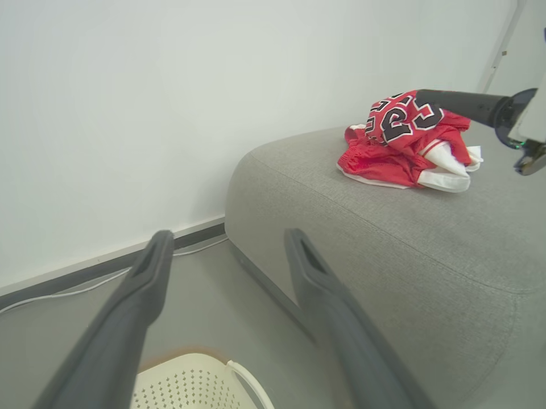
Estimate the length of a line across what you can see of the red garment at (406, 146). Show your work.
Actual span: about 12.3 cm
Endpoints: (400, 184), (415, 101)
Apparent span = sqrt((415 - 400)^2 + (184 - 101)^2) = 84 px
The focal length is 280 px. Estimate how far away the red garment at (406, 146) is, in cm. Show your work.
Distance = focal length * actual span / apparent span = 280 * 12.3 / 84 = 41.0 cm
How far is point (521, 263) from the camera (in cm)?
31.5
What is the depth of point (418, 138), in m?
0.407
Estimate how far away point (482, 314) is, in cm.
30.3
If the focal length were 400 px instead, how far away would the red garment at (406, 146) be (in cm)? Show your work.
Distance = focal length * actual span / apparent span = 400 * 12.3 / 84 = 58.6 cm
